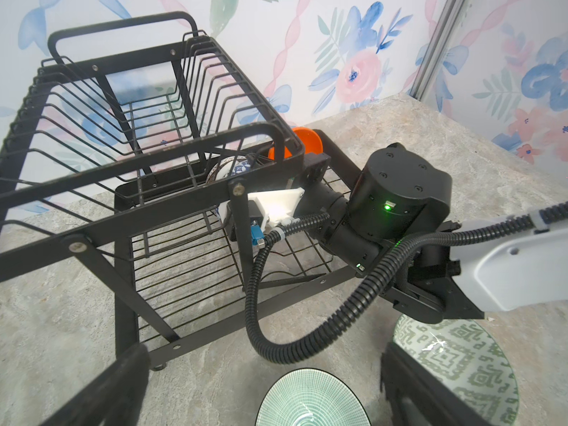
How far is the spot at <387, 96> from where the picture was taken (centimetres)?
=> 74.5 cm.
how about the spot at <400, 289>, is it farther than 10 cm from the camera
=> Yes.
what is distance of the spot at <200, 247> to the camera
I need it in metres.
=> 0.404 m.
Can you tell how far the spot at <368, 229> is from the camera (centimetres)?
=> 22.5 cm.
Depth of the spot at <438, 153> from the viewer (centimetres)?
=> 58.4 cm.
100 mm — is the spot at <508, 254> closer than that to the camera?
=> No.
